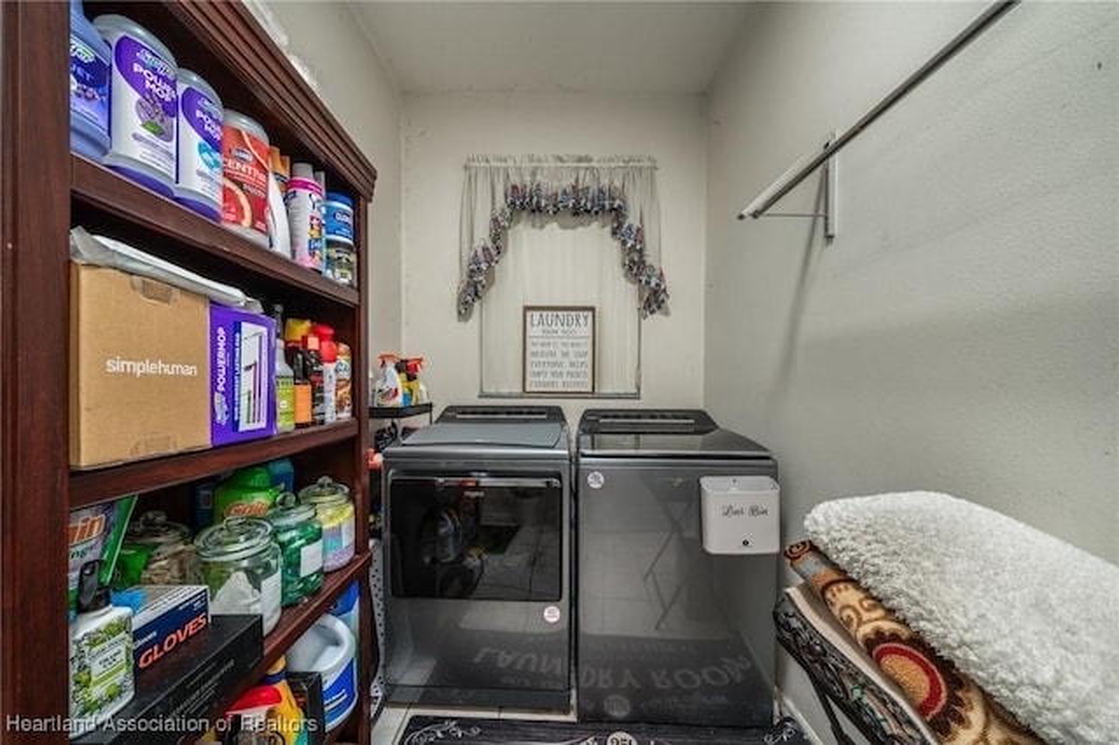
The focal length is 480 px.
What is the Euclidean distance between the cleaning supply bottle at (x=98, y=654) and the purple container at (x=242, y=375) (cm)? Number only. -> 43.2
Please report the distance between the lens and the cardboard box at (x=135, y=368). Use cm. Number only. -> 66.3
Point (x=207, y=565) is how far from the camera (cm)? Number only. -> 90.6
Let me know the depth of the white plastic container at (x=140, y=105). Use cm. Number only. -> 68.9
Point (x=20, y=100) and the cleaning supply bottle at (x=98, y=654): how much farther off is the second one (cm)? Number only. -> 9.0
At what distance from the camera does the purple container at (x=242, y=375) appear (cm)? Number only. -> 85.7
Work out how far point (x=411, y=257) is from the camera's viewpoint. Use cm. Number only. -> 244.8
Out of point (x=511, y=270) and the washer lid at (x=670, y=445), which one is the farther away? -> point (x=511, y=270)
